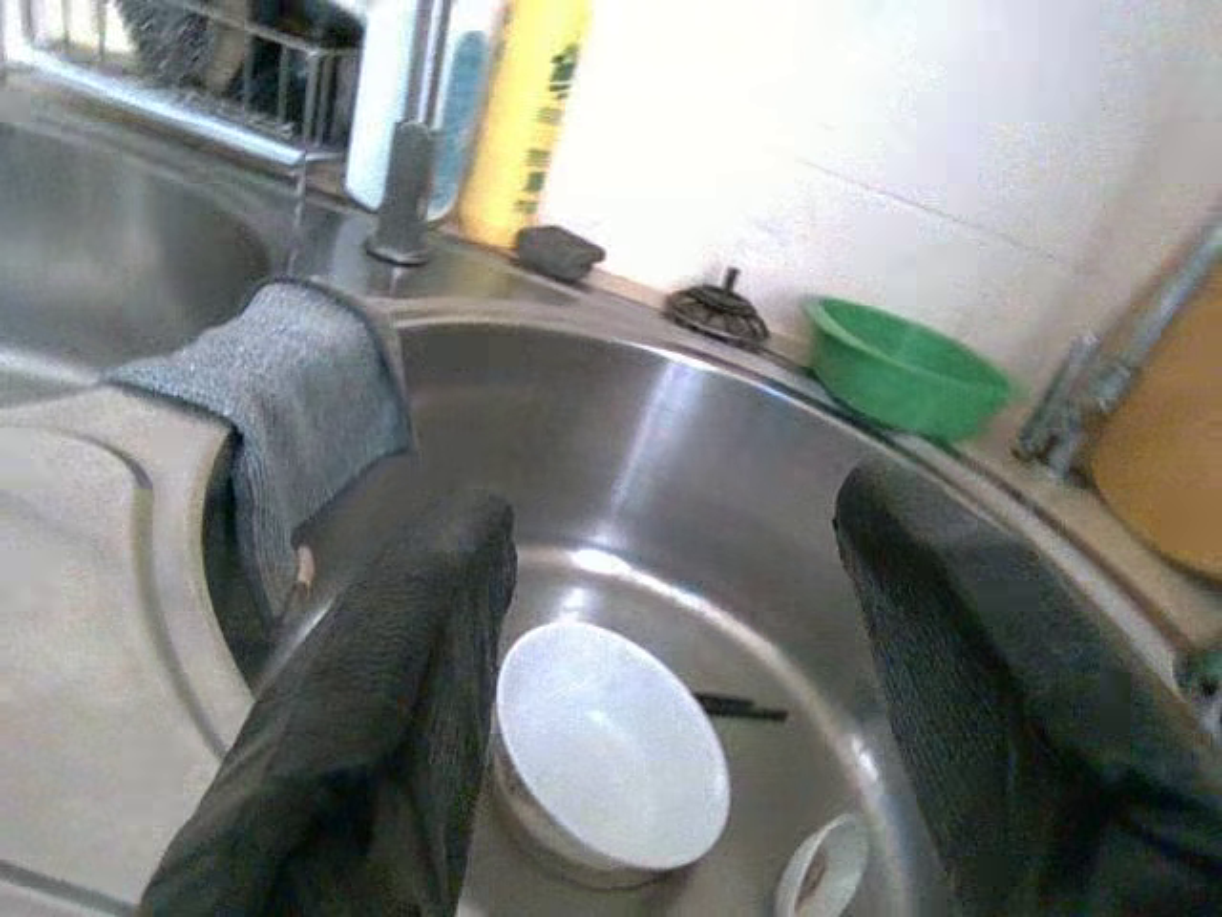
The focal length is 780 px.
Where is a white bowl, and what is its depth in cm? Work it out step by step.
Pixel: (608, 751)
Edge pixels: (512, 644), (690, 864)
Apparent size = sqrt((690 - 512)**2 + (864 - 644)**2) = 283 px
Real size ~ 13.7 cm
Distance from the camera = focal length * real size / apparent size = 780 * 13.7 / 283 = 37.8 cm
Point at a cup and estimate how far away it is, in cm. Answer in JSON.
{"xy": [825, 874], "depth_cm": 37.9}
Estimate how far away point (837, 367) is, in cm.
46.7
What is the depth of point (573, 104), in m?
0.511
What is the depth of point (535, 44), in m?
0.456
